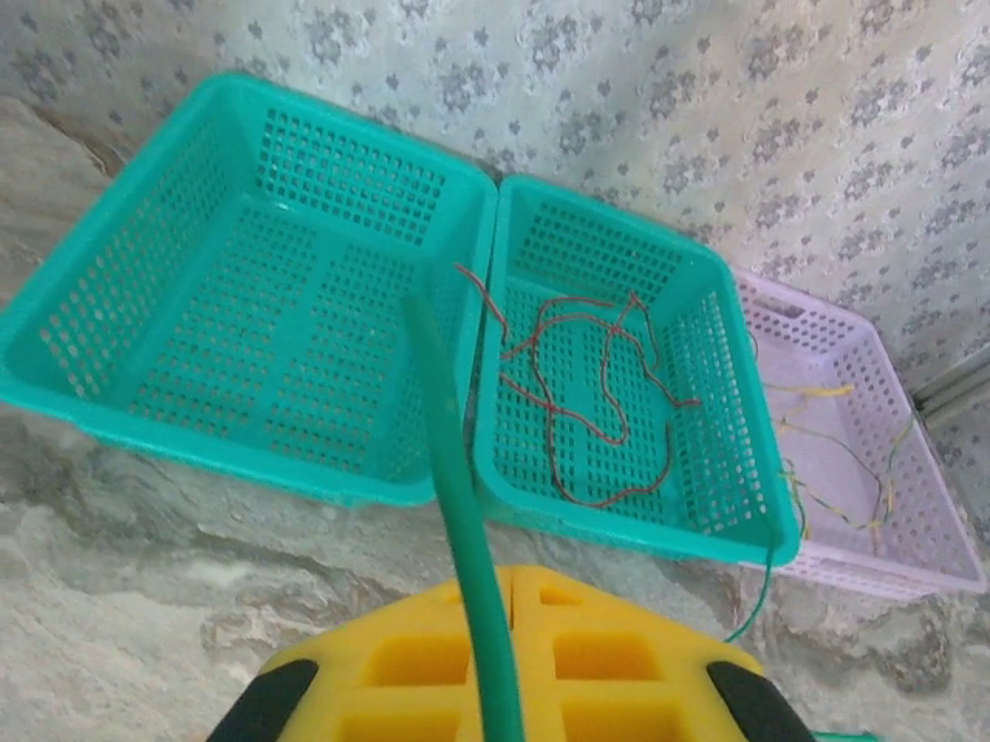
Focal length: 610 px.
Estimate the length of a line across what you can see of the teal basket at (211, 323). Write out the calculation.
Real size ≈ 26.3 cm
Edge pixels: (77, 225), (472, 357)
Size in the image = √((472 - 77)² + (357 - 225)²) = 416 px
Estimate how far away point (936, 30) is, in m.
0.490
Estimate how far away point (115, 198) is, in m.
0.394
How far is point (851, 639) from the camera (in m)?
0.553
